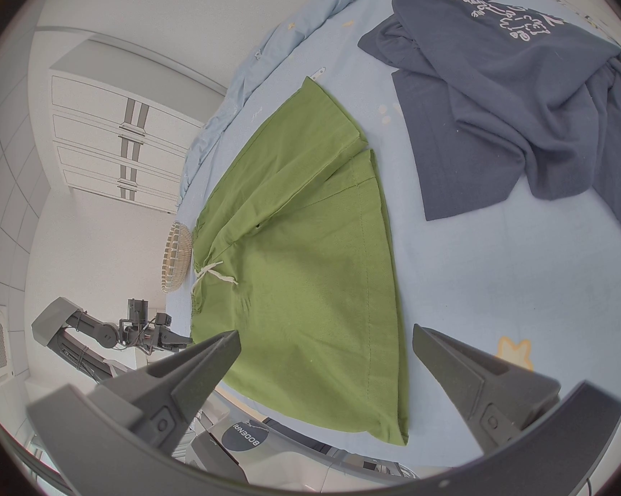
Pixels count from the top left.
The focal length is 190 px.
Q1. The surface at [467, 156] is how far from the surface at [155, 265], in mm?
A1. 3702mm

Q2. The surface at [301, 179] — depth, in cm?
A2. 20.4cm

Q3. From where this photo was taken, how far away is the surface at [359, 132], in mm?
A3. 171mm

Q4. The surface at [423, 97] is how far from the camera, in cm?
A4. 13.2cm

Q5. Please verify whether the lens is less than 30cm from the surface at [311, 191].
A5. yes

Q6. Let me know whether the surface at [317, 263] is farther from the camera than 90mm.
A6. yes

